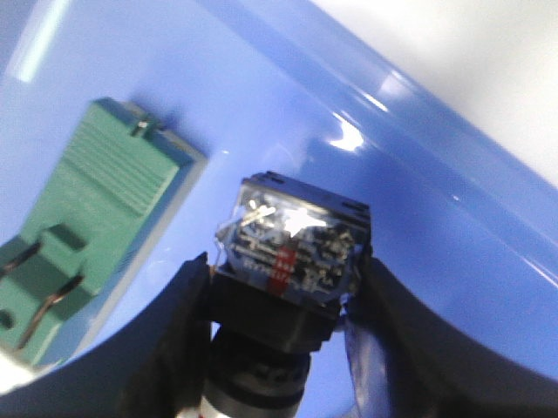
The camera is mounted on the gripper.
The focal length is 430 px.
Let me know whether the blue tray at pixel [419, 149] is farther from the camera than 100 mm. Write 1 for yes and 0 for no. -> 1
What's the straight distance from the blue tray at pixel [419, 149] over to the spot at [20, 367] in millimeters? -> 186 mm
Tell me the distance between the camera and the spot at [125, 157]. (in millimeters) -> 164 mm
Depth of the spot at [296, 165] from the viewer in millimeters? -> 181 mm
